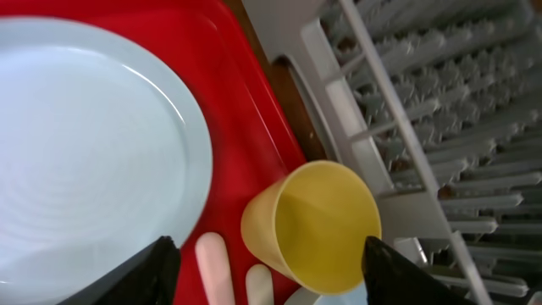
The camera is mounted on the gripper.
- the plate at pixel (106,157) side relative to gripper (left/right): left
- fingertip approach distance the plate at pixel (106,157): 0.10 m
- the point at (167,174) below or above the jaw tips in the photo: above
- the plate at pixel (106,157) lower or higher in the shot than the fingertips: higher
